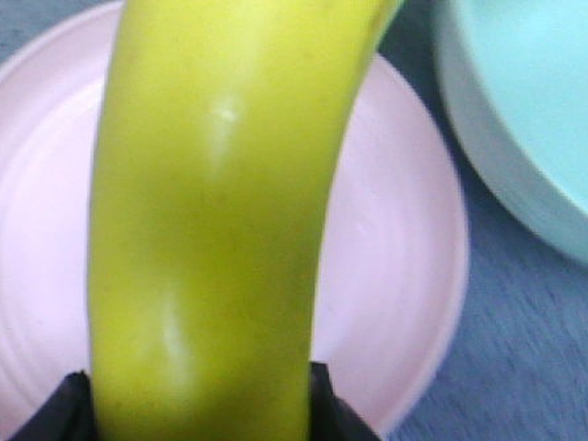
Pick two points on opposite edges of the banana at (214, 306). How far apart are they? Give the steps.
True size ≈ 3.7 cm
Opposite edges: (89, 285), (311, 323)
Size in the image = √((311 - 89)² + (323 - 285)²) = 225 px
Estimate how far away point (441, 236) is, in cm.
23.3
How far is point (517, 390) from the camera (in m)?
0.243
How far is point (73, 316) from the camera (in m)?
0.253
